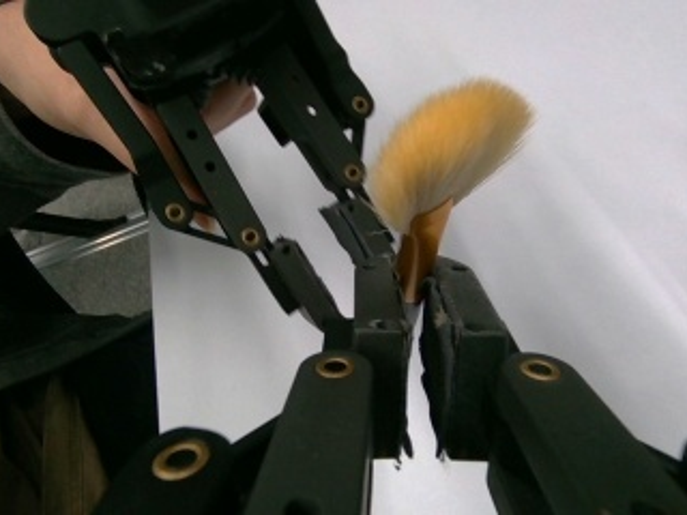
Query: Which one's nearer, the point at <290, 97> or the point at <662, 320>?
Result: the point at <290, 97>
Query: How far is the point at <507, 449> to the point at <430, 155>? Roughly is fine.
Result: 53 mm
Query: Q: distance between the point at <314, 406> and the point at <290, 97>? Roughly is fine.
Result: 114 mm
